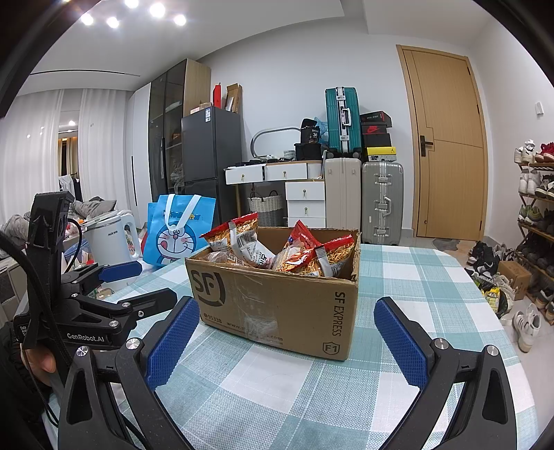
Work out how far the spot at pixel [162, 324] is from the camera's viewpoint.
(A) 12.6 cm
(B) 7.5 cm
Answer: (B) 7.5 cm
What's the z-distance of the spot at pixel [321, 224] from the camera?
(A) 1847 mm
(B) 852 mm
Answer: (A) 1847 mm
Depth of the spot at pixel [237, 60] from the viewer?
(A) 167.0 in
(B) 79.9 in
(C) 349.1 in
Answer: (B) 79.9 in
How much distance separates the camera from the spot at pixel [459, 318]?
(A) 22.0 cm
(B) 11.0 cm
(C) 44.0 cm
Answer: (A) 22.0 cm
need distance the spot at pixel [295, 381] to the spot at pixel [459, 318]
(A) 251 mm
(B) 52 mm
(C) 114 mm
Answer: (A) 251 mm
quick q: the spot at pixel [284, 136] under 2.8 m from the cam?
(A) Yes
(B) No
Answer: (A) Yes
